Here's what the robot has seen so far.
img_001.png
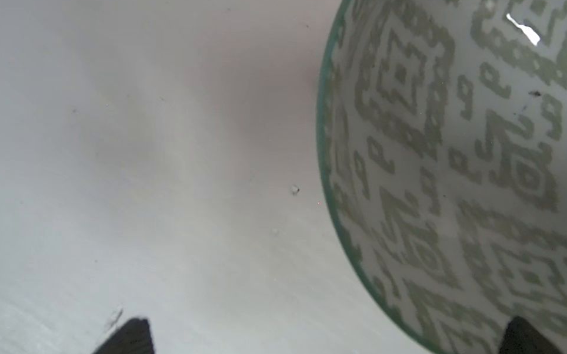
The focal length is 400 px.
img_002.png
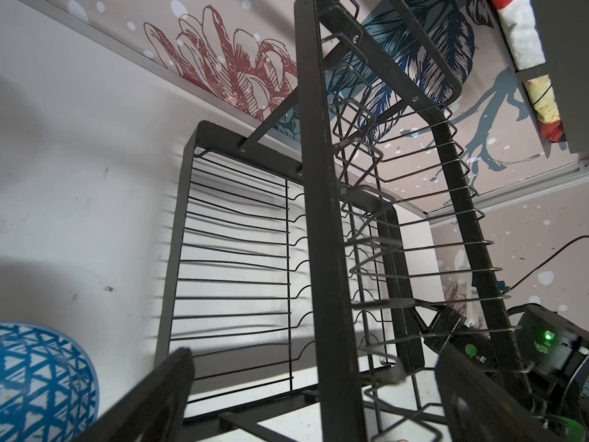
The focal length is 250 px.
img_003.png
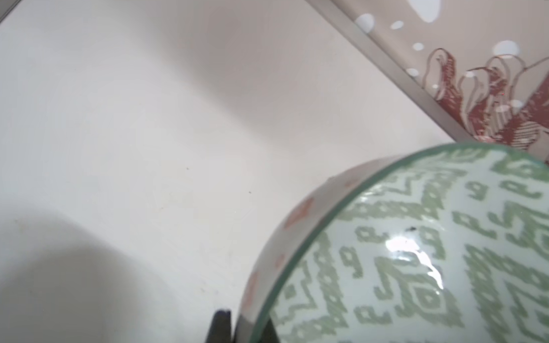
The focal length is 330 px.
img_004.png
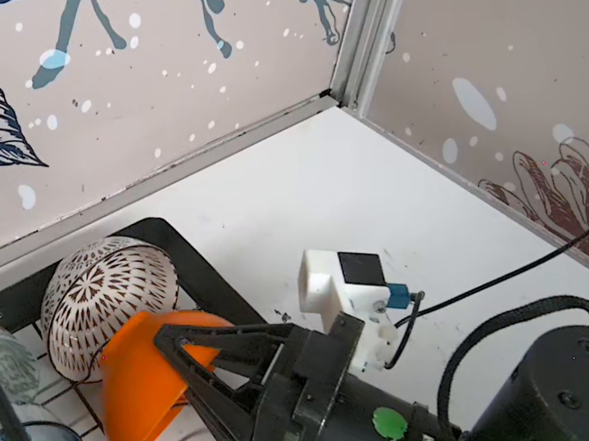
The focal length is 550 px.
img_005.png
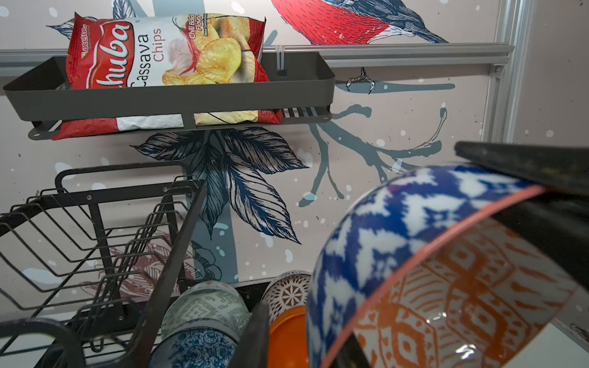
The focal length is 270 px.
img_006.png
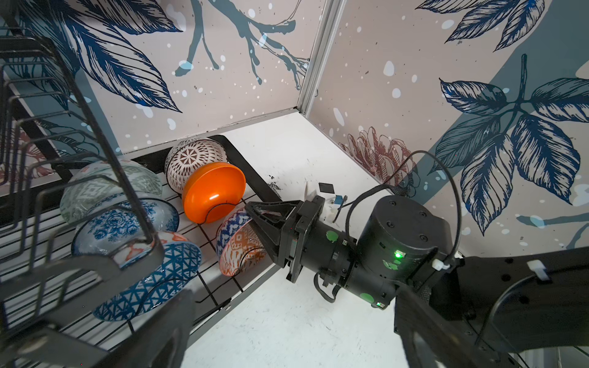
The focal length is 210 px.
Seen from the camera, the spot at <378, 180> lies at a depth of 688 mm.
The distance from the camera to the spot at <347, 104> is 669 mm.
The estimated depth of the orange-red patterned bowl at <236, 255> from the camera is 292 mm.
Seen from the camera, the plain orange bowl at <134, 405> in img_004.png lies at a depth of 319 mm.
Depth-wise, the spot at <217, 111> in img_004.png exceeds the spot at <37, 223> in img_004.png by 124 mm.
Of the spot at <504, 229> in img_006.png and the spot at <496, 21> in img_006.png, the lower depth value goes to the spot at <496, 21> in img_006.png.
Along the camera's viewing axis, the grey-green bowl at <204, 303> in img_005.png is 366 mm out.
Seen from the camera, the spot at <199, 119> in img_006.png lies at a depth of 547 mm.
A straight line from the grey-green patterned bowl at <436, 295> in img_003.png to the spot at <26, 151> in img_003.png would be 218 mm long.
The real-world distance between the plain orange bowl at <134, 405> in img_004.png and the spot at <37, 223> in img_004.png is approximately 294 mm.
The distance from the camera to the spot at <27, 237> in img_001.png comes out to 138 mm.
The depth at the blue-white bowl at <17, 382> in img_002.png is 199 mm.
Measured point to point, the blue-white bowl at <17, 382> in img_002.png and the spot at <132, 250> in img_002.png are 114 mm apart.
